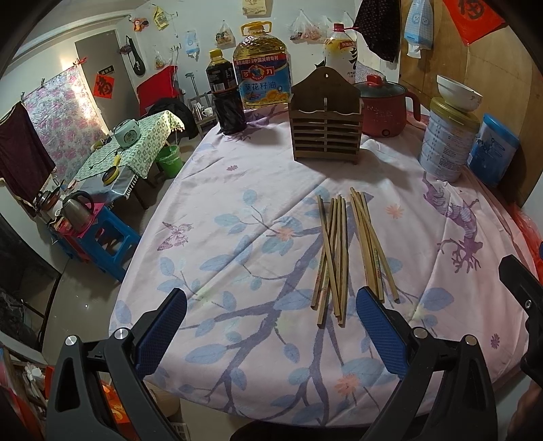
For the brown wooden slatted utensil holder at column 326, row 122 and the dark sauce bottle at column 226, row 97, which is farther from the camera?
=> The dark sauce bottle.
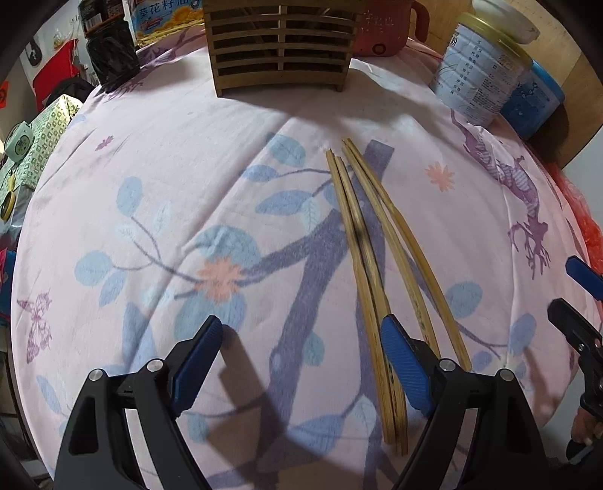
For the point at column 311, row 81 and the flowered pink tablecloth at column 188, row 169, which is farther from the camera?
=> The point at column 311, row 81.
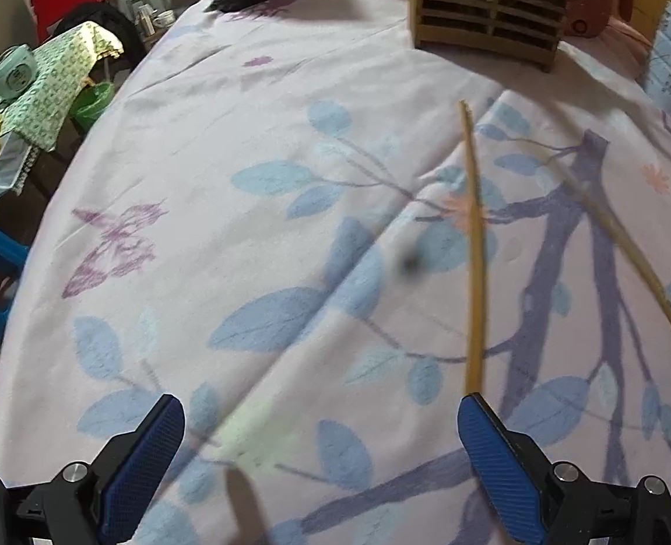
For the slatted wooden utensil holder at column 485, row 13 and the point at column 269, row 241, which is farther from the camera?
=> The slatted wooden utensil holder at column 485, row 13.
